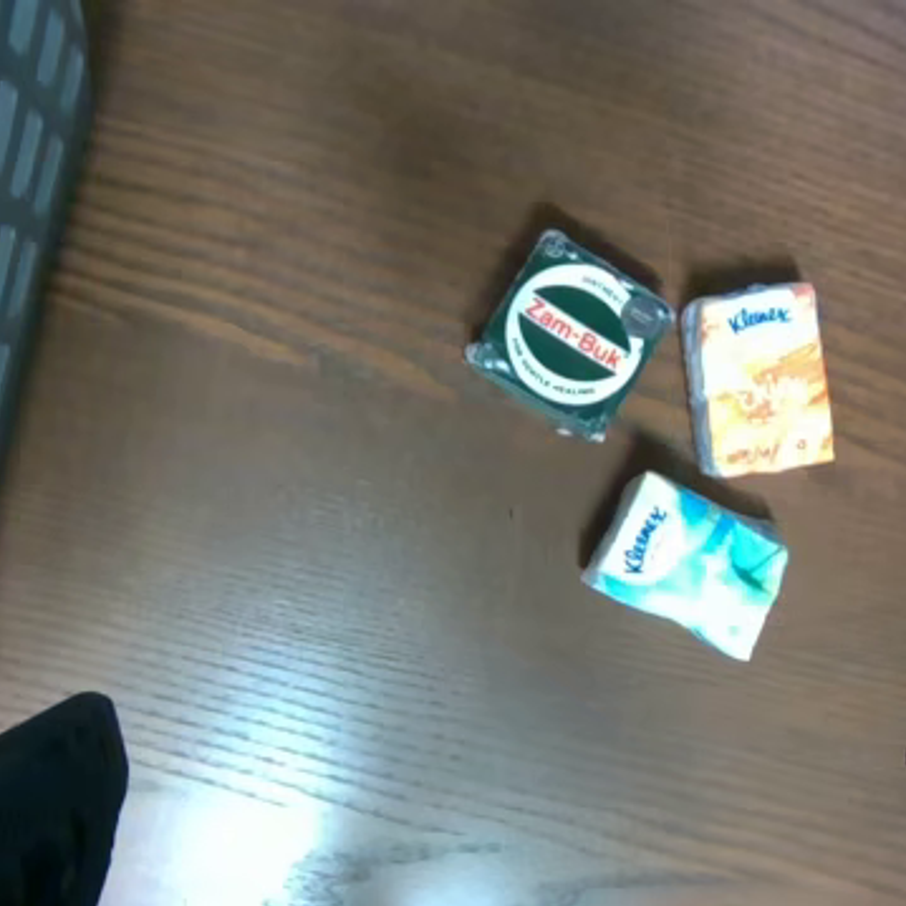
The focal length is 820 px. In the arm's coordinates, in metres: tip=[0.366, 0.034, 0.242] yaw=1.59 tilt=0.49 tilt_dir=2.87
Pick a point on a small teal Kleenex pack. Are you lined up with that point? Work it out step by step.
Small teal Kleenex pack: at (687, 564)
Going straight down, the gripper lands at: (416, 546)
Error right in the image ≈ 0.105 m
Error up in the image ≈ -0.005 m
Image right, in the arm's axes = (cos(yaw), sin(yaw)) = (cos(1.59), sin(1.59)) = (-0.019, 1.000)
Image up, in the arm's axes = (-sin(yaw), cos(yaw)) = (-1.000, -0.019)
Move = error right × image right + error up × image up = 0.105 × (-0.019, 1.000) + (-0.005) × (-1.000, -0.019) = (0.003, 0.105) m
New position = tip + move = (0.366, 0.034) + (0.003, 0.105) = (0.369, 0.139) m
Length of the move = √(0.003² + 0.105²) = 0.105 m
Lined up (within 0.02 m)? 0.105 ≥ 0.02, so no
